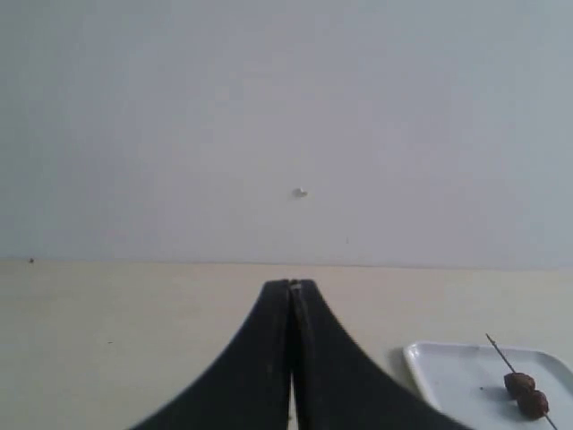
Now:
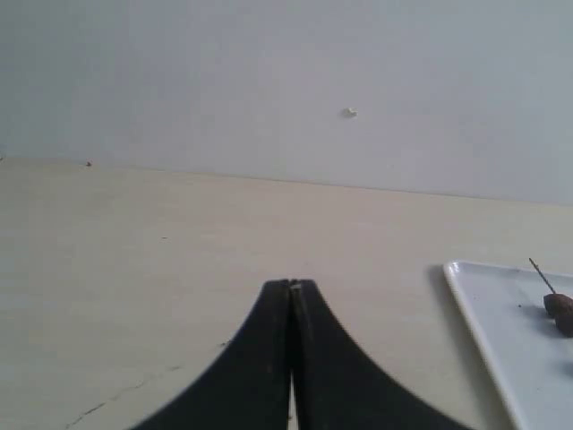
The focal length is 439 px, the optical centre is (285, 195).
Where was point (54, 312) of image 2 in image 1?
out of view
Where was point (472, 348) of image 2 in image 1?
out of view
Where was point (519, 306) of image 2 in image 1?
[481, 389]
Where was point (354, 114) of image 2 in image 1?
[304, 193]
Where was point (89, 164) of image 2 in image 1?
[31, 260]
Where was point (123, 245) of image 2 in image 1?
[62, 354]
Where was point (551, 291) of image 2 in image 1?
[510, 370]
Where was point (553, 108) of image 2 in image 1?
[492, 181]
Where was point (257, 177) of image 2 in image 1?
[212, 262]
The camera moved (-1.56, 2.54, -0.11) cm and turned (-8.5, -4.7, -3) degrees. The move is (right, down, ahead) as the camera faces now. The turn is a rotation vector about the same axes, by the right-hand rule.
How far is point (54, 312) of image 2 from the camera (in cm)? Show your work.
In image 1: out of view, so can't triangulate
Estimated depth: about 39.5 cm
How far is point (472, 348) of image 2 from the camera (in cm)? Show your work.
In image 1: out of view, so can't triangulate
Estimated depth: about 41.6 cm
